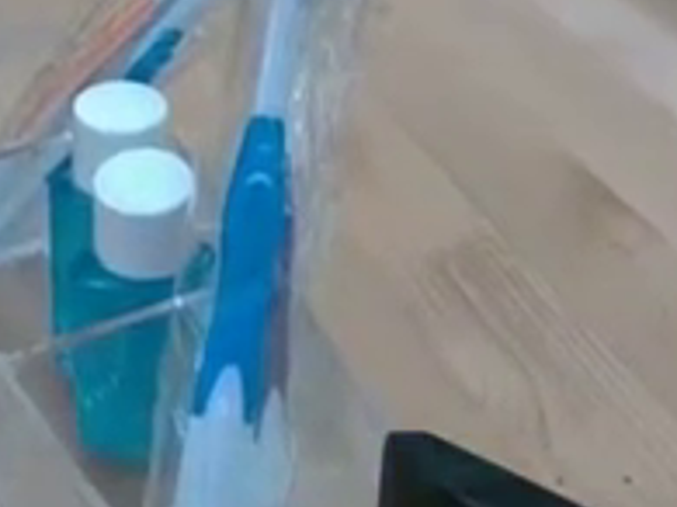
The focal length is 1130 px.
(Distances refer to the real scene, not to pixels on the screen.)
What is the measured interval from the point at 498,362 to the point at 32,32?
244 millimetres

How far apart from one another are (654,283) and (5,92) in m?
0.244

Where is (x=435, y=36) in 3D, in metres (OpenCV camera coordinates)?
(0.037, -0.090, 0.487)

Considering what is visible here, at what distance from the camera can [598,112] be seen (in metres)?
0.454

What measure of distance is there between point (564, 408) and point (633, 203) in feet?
0.332

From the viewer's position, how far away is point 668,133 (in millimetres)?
448

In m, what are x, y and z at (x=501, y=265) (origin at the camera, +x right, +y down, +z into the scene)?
(0.049, 0.004, 0.383)

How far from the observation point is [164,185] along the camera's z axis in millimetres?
253

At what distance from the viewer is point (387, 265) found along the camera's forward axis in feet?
1.239

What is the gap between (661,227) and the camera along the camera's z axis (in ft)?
1.332

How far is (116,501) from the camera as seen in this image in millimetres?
294

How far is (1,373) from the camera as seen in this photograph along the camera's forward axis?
0.309 m

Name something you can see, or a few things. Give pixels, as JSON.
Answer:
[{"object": "holder", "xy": [133, 453]}]

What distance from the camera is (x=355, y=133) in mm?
432

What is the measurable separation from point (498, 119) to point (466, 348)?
0.122 m
